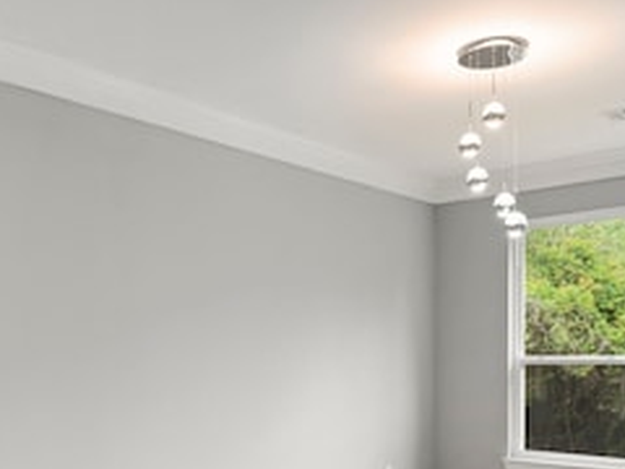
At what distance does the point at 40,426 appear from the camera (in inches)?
132

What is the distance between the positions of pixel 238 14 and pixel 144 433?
2.03 meters

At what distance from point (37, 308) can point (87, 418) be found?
1.93 ft

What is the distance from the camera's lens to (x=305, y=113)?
4670mm

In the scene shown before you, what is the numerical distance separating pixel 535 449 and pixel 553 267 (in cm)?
134

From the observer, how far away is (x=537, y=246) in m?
6.16

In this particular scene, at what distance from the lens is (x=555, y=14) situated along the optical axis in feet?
11.6

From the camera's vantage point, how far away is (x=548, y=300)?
19.9 feet

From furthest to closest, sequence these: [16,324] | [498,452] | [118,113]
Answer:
[498,452] → [118,113] → [16,324]

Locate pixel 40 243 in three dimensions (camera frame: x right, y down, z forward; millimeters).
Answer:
(-1244, 41, 3488)

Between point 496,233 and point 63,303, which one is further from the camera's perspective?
point 496,233

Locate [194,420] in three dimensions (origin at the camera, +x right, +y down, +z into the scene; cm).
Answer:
(-65, 102, 417)

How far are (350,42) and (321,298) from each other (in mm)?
1991

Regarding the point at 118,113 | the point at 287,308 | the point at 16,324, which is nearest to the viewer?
the point at 16,324

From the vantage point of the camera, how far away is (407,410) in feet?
19.7

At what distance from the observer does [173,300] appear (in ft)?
13.6

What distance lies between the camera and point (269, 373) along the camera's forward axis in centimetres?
475

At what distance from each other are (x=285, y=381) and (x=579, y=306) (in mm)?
2308

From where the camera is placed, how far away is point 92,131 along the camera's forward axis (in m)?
3.83

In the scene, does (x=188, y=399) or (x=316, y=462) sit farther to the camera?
(x=316, y=462)

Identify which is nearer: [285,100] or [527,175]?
[285,100]

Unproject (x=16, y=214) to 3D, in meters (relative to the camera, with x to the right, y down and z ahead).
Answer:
(-1.32, -0.09, 3.41)

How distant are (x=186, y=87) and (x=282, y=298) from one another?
1465 mm
